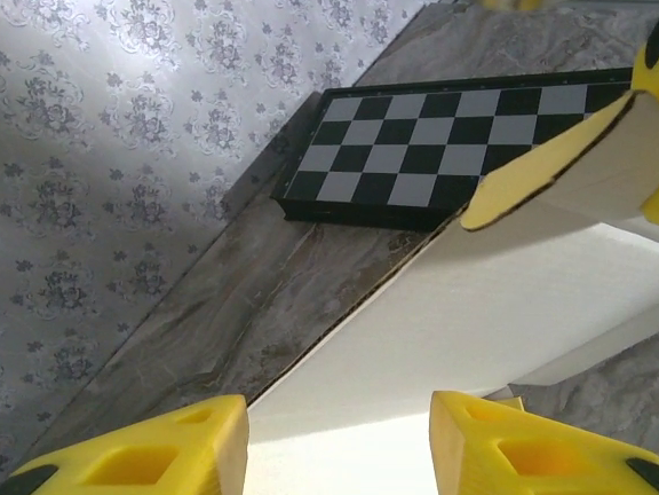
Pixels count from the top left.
Q1. Find the real distance, not the image one, between the point at (47,308) and the point at (29,289). No need to be exact.
A1. Roughly 0.03 m.

Q2. Find the real distance, not the image one, between the point at (404,275) and the point at (492,107). No need to be exact.
A2. Roughly 0.40 m.

Q3. Find the real distance, not the image one, between the point at (378,119) and the point at (389,63). No need to be exact.
A3. Roughly 0.17 m.

Q4. If you measured from the camera, would the point at (389,63) or the point at (159,24) be closer?
A4. The point at (159,24).

Q5. Compare the depth of the point at (404,275) and the point at (492,107); which is closer to the camera?
A5. The point at (404,275).

Q6. Where along the depth axis is the point at (29,289), counting from the camera? No need to be exact.
A6. Roughly 0.41 m.

Q7. Identify whichever of the point at (47,308) and the point at (378,119) lies farther from the camera.
A7. The point at (378,119).

